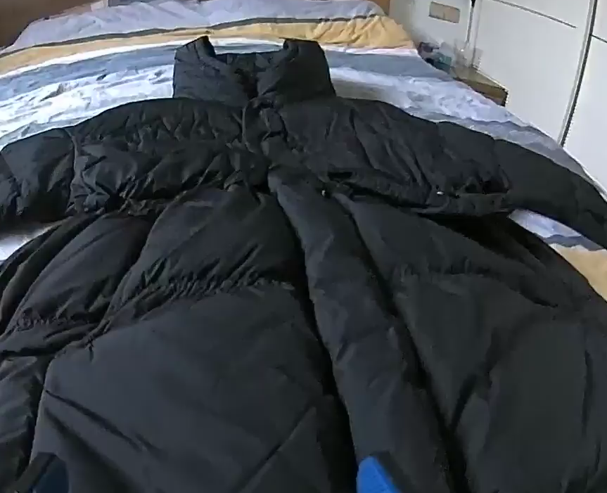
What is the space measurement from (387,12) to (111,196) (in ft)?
6.29

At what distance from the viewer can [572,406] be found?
21.7 centimetres

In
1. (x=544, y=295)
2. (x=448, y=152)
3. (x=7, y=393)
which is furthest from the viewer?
(x=448, y=152)

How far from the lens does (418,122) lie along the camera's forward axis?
2.090 ft

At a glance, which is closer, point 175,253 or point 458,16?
point 175,253

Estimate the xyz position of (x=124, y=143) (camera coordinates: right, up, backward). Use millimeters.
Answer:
(-216, 139, -504)

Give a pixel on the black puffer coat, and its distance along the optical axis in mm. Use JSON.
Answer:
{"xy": [220, 302], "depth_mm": 254}

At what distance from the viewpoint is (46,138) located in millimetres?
516

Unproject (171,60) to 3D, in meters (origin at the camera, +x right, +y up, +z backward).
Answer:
(-0.331, 0.534, -1.089)

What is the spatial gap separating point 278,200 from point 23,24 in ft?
6.17

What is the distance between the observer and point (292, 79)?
714mm

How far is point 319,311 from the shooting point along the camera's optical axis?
0.26 m

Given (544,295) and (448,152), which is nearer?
(544,295)

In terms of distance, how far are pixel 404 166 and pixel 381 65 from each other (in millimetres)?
871

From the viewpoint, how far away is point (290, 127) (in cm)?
61.5

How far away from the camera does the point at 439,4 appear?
1.94 m

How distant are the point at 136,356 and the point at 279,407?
8.5 cm

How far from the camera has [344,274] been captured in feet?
0.92
